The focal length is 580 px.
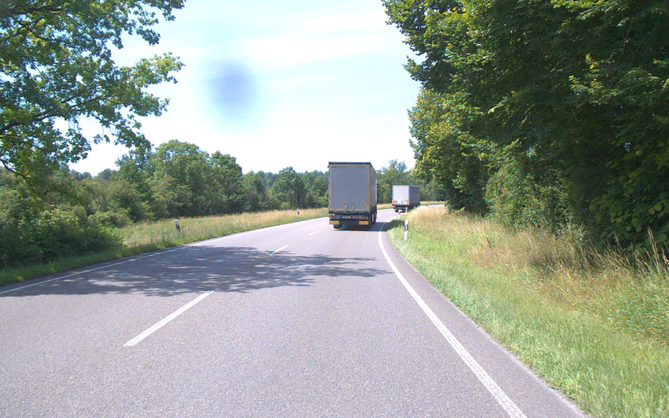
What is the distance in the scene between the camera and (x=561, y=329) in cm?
652

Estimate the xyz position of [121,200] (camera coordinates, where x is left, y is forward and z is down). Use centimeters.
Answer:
(2389, 6558, -86)

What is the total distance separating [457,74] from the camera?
12288 millimetres

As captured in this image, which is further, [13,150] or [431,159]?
[431,159]

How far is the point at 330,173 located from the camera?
34.2 metres

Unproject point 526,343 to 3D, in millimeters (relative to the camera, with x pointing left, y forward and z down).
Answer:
(-2030, 6167, 1361)

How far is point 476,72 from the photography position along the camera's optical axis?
11387 mm

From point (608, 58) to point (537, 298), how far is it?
401cm

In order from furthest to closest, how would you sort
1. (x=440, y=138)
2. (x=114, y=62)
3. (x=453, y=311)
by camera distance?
(x=440, y=138) > (x=114, y=62) > (x=453, y=311)

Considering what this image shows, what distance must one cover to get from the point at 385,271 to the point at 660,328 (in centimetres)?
725

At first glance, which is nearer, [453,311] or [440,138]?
[453,311]

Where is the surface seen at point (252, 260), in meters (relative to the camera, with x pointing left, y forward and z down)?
(2.29, 16.36, 1.37)

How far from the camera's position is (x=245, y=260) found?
53.4ft

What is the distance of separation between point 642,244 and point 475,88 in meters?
4.30

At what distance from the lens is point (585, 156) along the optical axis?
16.6 meters

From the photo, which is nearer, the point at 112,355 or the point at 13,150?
the point at 112,355

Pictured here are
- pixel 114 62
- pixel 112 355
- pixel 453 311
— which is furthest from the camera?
pixel 114 62

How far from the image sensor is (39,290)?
34.6 ft

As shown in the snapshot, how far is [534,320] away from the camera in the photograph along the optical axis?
7.15 metres

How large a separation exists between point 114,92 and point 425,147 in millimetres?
18652

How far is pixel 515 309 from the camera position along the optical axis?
25.7 feet

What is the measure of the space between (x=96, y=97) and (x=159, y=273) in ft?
29.7

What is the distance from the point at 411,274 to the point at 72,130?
12.4 m
